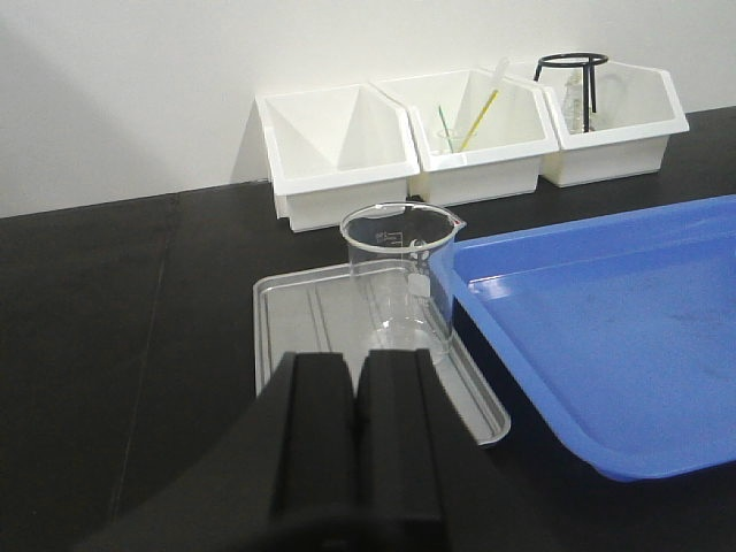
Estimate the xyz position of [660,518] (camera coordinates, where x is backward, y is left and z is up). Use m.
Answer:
(-0.274, -0.147, -0.128)

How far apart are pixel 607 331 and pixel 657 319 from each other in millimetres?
41

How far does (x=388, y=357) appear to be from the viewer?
11.7cm

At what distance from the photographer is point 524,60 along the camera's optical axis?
80.5cm

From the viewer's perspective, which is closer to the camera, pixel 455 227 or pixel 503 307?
pixel 455 227

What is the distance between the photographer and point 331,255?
55.6 centimetres

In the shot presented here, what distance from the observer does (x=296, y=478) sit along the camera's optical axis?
3.47 inches

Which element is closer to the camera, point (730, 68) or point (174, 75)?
point (174, 75)

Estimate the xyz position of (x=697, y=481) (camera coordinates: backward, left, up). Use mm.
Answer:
(-290, -174, -116)

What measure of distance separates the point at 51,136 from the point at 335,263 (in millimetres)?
431

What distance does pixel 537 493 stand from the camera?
292mm

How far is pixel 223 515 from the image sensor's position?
0.070 m

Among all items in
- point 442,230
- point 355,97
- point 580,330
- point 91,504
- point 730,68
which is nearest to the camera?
point 91,504

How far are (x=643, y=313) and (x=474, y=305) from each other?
131mm

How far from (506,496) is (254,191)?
68.8 cm

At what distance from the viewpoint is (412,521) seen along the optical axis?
3.10 inches

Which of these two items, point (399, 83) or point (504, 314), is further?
point (399, 83)

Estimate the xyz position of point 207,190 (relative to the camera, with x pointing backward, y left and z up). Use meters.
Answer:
(-0.765, 0.200, 0.085)

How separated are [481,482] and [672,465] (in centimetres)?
22.7

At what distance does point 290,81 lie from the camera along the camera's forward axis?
0.746 meters

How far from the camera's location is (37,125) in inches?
27.72

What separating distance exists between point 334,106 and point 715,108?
61.7 centimetres

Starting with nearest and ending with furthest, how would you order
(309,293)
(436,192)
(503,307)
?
(503,307), (309,293), (436,192)
